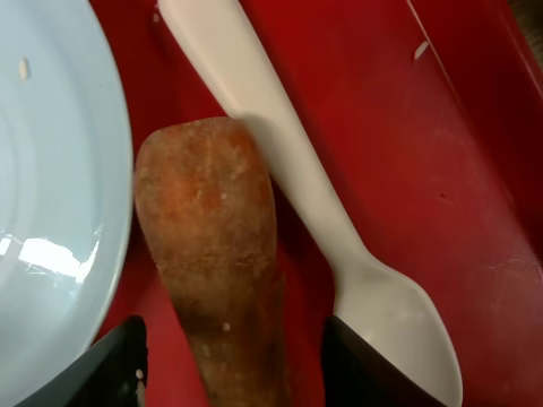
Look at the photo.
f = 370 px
Input: the light blue plate at 2,143 relative to the jaws, all three axes please
I need it in m.
Output: 0.074 meters to the left / 0.039 meters up / 0.042 meters forward
